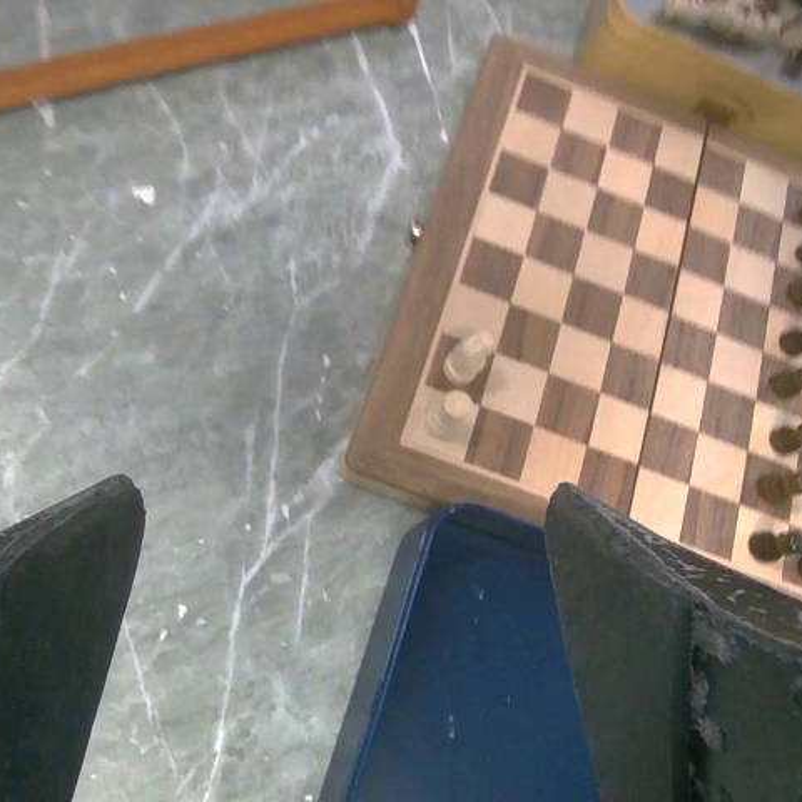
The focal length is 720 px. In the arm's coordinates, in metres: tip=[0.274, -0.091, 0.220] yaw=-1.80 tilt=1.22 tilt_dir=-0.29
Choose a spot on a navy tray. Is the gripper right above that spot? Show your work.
Navy tray: pixel (463, 725)
Spot straight below the gripper: (278, 579)
Error right in the image ≈ 0.091 m
Error up in the image ≈ -0.066 m
Image right, in the arm's axes = (cos(yaw), sin(yaw)) = (cos(-1.80), sin(-1.80)) = (-0.227, -0.974)
Image up, in the arm's axes = (-sin(yaw), cos(yaw)) = (0.974, -0.227)
Move = error right × image right + error up × image up = 0.091 × (-0.227, -0.974) + (-0.066) × (0.974, -0.227) = (-0.085, -0.074) m
New position = tip + move = (0.274, -0.091) + (-0.085, -0.074) = (0.189, -0.165) m
Distance to move = √((-0.085)² + (-0.074)²) = 0.113 m
Lined up (within 0.02 m)? 0.113 ≥ 0.02, so no
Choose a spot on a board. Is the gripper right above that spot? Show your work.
Board: pixel (605, 249)
Spot straight below the gripper: (278, 579)
Error right in the image ≈ 0.172 m
Error up in the image ≈ 0.184 m
Image right, in the arm's axes = (cos(yaw), sin(yaw)) = (cos(-1.80), sin(-1.80)) = (-0.227, -0.974)
Image up, in the arm's axes = (-sin(yaw), cos(yaw)) = (0.974, -0.227)
Move = error right × image right + error up × image up = 0.172 × (-0.227, -0.974) + 0.184 × (0.974, -0.227) = (0.140, -0.209) m
New position = tip + move = (0.274, -0.091) + (0.140, -0.209) = (0.414, -0.300) m
Distance to move = √(0.140² + (-0.209)²) = 0.252 m
Lined up (within 0.02 m)? 0.252 ≥ 0.02, so no
